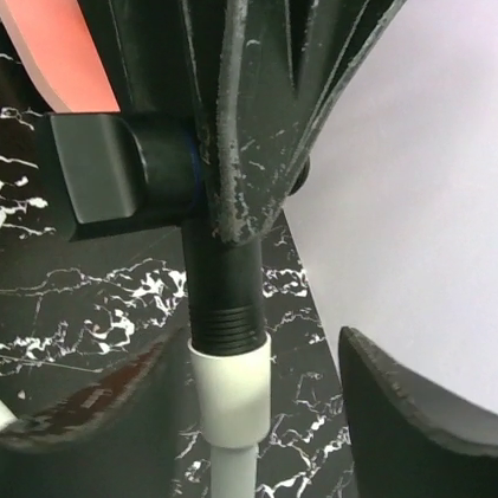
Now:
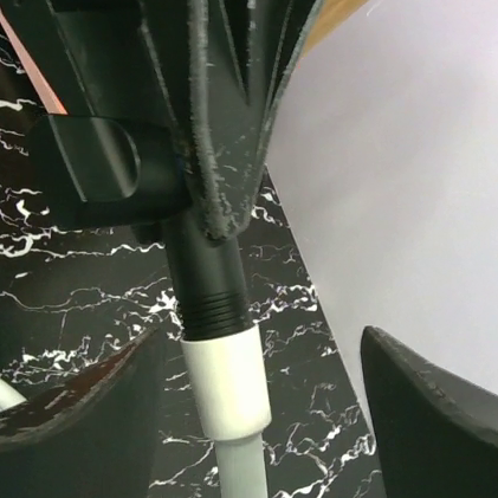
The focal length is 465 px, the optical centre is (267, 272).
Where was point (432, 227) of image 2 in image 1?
[432, 217]
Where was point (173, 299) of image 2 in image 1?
[159, 283]
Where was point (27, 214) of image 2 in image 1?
[0, 185]
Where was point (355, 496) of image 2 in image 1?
[336, 487]
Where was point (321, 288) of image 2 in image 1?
[311, 272]
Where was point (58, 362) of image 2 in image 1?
[31, 351]
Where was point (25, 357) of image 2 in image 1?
out of view
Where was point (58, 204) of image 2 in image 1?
moved
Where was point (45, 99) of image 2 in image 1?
[23, 55]
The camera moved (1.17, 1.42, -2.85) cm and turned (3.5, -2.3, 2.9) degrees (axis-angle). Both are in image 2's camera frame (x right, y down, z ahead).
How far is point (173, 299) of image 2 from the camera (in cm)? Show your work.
In image 1: (159, 283)
Lens distortion: small
Corrected for the turn = (159, 283) rotated by (-3.5, 2.3, -2.9) degrees = (180, 316)
Shift in y = 316 − 299 = 17 px
Pixels from centre = 316 − 272 = 44 px
Depth = (focal length × move down − pixels from centre × move ahead) / shift = (465 × 1.42 − 44 × (-2.85)) / 17 = (660.3 − (-125.4)) / 17 = 785.7 / 17 = 46.2 cm
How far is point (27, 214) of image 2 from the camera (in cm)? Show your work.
In image 1: (0, 185)
Lens distortion: small
Corrected for the turn = (0, 185) rotated by (-3.5, 2.3, -2.9) degrees = (23, 228)
Shift in y = 228 − 214 = 14 px
Pixels from centre = 228 − 272 = -44 px
Depth = (focal length × move down − pixels from centre × move ahead) / shift = (465 × 1.42 − (-44) × (-2.85)) / 14 = (660.3 − 125.4) / 14 = 534.9 / 14 = 38.2 cm
